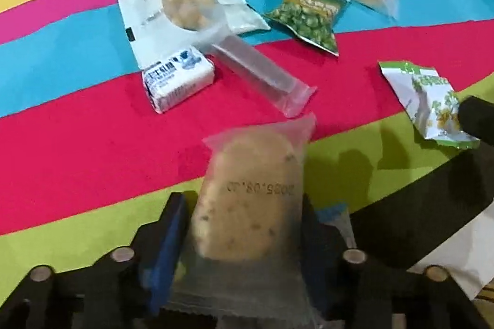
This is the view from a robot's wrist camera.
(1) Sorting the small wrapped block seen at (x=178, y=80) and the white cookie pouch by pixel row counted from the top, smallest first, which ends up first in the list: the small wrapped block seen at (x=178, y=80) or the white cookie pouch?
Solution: the white cookie pouch
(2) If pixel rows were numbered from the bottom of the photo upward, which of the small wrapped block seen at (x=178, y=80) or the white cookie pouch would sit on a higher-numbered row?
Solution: the white cookie pouch
